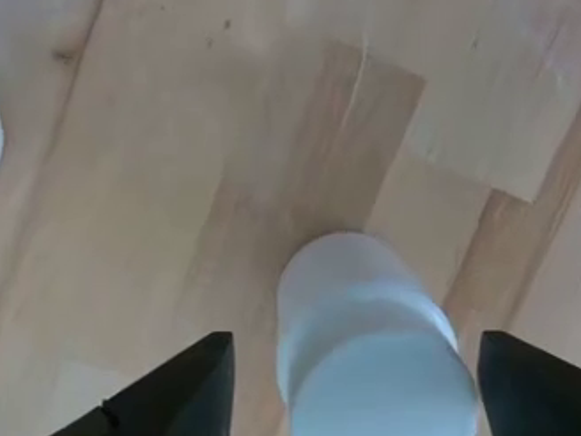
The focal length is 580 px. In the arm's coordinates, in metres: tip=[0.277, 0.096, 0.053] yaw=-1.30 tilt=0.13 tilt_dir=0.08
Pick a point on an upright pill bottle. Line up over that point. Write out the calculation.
Upright pill bottle: pixel (371, 374)
Where the gripper would land: (372, 362)
Error right in the picture ≈ -0.001 m
Error up in the picture ≈ 0.000 m
Picture right, in the arm's axes = (cos(yaw), sin(yaw)) = (cos(-1.30), sin(-1.30)) = (0.267, -0.964)
Picture up, in the arm's axes = (-sin(yaw), cos(yaw)) = (0.964, 0.267)
Move = error right × picture right + error up × picture up = -0.001 × (0.267, -0.964) + 0.000 × (0.964, 0.267) = (0.000, 0.001) m
Target = tip + move = (0.277, 0.096) + (0.000, 0.001) = (0.277, 0.097) m
Distance to move = √(0.000² + 0.001²) = 0.001 m
Already lined up (within 0.02 m)? 0.001 < 0.02, so yes
